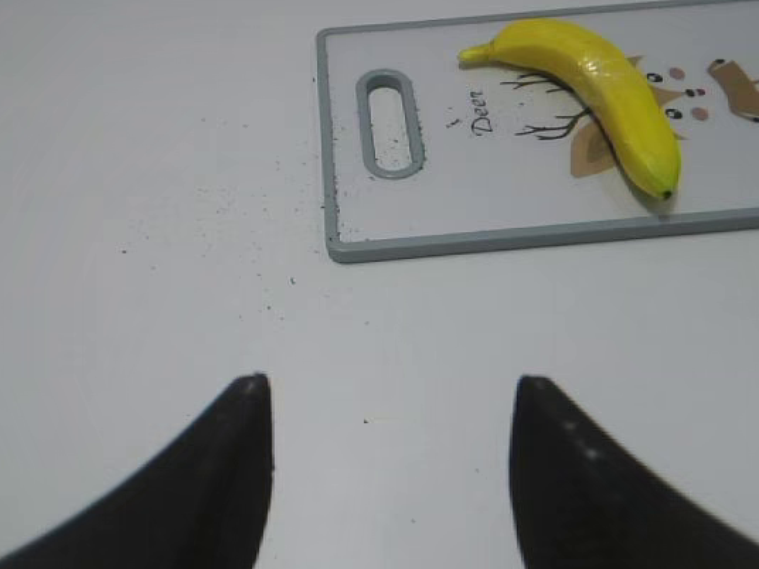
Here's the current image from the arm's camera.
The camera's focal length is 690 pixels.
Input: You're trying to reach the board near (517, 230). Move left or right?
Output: The board near (517, 230)? right.
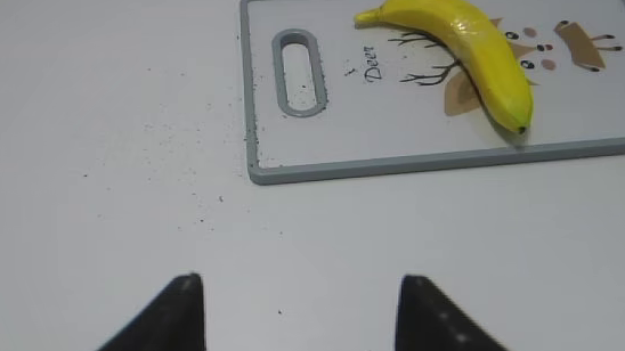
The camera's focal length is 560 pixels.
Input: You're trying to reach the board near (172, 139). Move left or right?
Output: The board near (172, 139)? left.
